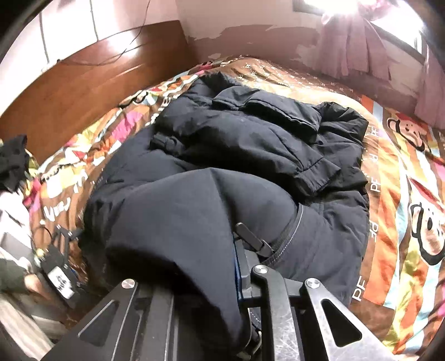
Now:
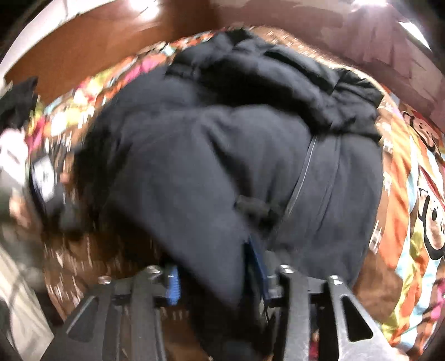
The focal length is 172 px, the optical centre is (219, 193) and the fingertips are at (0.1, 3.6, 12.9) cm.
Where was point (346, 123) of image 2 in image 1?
[331, 178]
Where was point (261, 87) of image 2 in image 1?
[245, 161]
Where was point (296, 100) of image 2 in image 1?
[280, 173]
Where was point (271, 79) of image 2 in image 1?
[254, 153]
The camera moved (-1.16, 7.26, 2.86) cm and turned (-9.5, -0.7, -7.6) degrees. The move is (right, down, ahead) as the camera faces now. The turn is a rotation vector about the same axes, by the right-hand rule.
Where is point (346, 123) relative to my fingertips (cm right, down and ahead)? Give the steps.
Same point in image 1: (331, 178)
Lens distortion: too large to triangulate
Estimated depth: about 19.8 cm
Right of the camera: about 20.0 cm
Down from the camera: about -11.1 cm
Offset = (right, down, depth) - fingertips = (20.0, -11.1, 19.8) - (0.1, 3.6, 12.9) = (19.9, -14.7, 6.9) cm
Would the fingertips close on that exact spot? no
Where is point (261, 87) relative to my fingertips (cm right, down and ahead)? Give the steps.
Same point in image 1: (245, 161)
Lens distortion: too large to triangulate
Estimated depth: about 20.7 cm
Right of the camera: about 6.0 cm
Down from the camera: about -15.3 cm
Offset = (right, down, depth) - fingertips = (6.0, -15.3, 20.7) - (0.1, 3.6, 12.9) = (5.9, -18.9, 7.8) cm
Would the fingertips close on that exact spot? no
